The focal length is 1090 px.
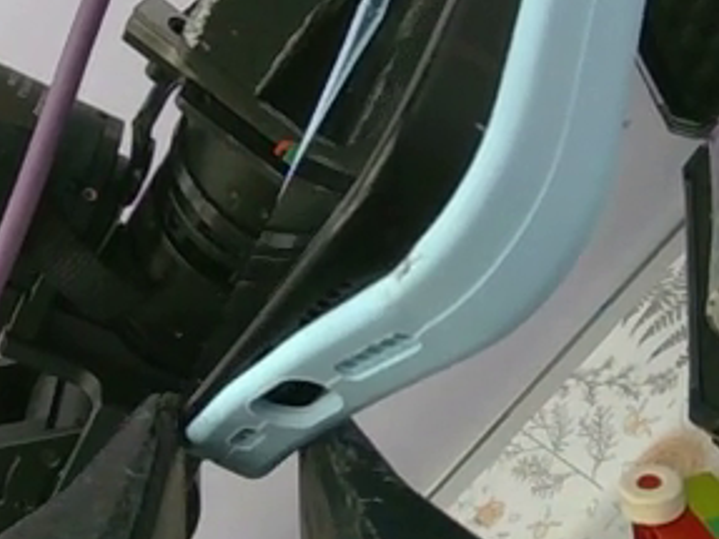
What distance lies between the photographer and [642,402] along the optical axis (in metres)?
0.606

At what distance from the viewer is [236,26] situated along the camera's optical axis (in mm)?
215

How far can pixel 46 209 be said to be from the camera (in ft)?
0.921

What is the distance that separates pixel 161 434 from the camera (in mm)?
130

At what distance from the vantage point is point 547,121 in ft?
0.355

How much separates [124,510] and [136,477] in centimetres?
1.1

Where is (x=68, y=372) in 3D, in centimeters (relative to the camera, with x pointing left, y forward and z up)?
(8.4, 30.5, -3.0)

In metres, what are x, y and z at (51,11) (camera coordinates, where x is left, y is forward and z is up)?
(0.186, 0.635, 0.154)

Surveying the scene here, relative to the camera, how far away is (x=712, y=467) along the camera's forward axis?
0.539m

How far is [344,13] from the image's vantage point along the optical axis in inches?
8.25

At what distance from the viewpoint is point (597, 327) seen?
2.328ft

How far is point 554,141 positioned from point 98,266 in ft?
0.670

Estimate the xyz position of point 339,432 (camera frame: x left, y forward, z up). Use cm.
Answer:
(0.3, 13.2, -2.0)

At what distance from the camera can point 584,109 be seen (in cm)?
11.0
